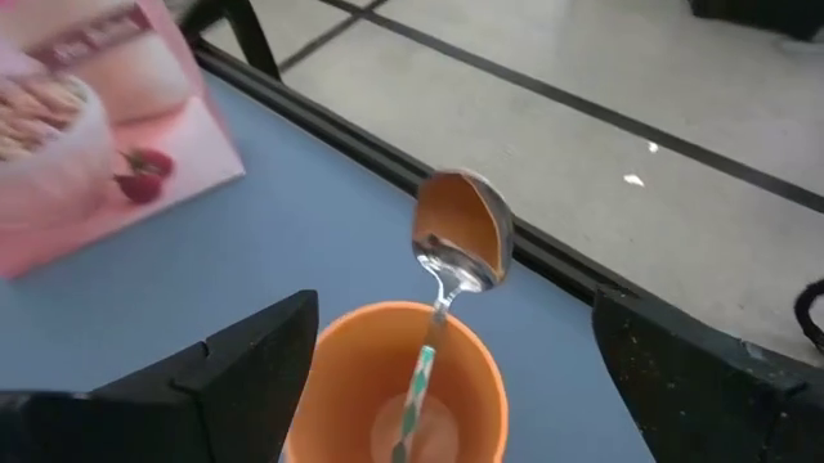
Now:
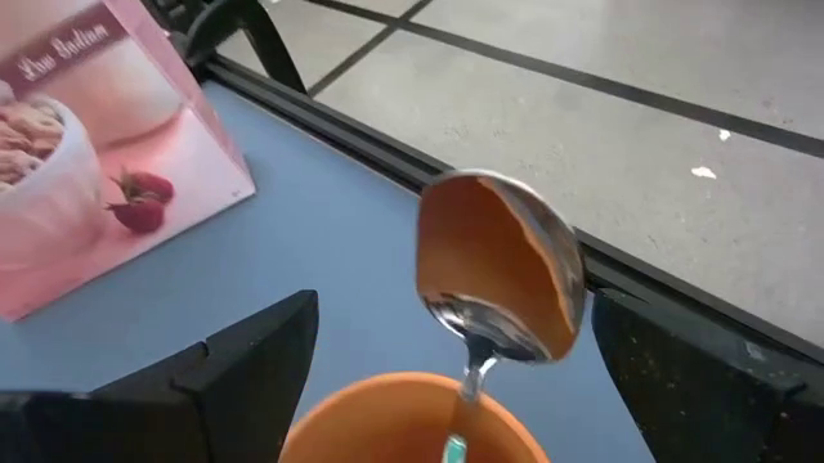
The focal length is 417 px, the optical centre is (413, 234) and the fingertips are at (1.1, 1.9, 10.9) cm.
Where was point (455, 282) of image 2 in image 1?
[439, 231]
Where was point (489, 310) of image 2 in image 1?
[458, 256]
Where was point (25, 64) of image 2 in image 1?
[60, 48]
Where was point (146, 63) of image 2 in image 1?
[166, 55]
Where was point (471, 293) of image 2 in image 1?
[447, 238]
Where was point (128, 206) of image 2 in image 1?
[131, 178]
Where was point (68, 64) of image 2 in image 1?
[98, 51]
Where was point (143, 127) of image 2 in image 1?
[155, 109]
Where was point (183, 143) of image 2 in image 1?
[188, 125]
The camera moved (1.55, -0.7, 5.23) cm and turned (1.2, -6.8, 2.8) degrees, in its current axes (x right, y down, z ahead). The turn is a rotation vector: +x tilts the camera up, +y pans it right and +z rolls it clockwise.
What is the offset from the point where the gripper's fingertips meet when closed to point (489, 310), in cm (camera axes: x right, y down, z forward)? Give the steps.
Match in image 1: (458, 256)
Lens distortion: small
With the camera's turn undone = (458, 256) rotated by (-1.2, 6.8, -2.8) degrees = (510, 262)
Parallax in y = 262 - 310 = -48 px
Pixels from centre = 262 - 234 = 28 px
Depth = (focal length * move down - pixels from centre * move ahead) / parallax = (417 * (-0.7) - 28 * 5.23) / (-48) = (-291.9 - 146.44) / (-48) = -438.34 / (-48) = 9.1 cm
Right of the camera = (x - centre x) * depth / focal length = (489 - 413) * 9.1 / 417 = 1.7 cm
Down from the camera = (y - centre y) * depth / focal length = (310 - 234) * 9.1 / 417 = 1.7 cm
From the fingertips = (right, down, depth) - fingertips = (1.7, 1.7, 9.1) - (1.1, 1.9, 10.9) = (0.6, -0.2, -1.8) cm
Would the fingertips close on that exact spot? yes
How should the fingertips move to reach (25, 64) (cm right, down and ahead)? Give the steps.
Match in image 1: (60, 48)
Lens distortion: small
With the camera's turn undone = (60, 48) rotated by (-1.2, 6.8, -2.8) degrees = (133, 88)
Parallax in x = 133 - 25 = 108 px
Pixels from centre = 133 - 413 = -280 px
Depth = (focal length * move right - pixels from centre * move ahead) / parallax = (417 * 1.55 - (-280) * 5.23) / 108 = (646.35 - (-1464.4)) / 108 = 2110.75 / 108 = 19.5 cm
Right of the camera: about -18.3 cm
Down from the camera: about -8.0 cm
From the fingertips = (right, down, depth) - fingertips = (-18.3, -8.0, 19.5) - (1.1, 1.9, 10.9) = (-19.4, -9.9, 8.6) cm
Would the fingertips close on that exact spot? no
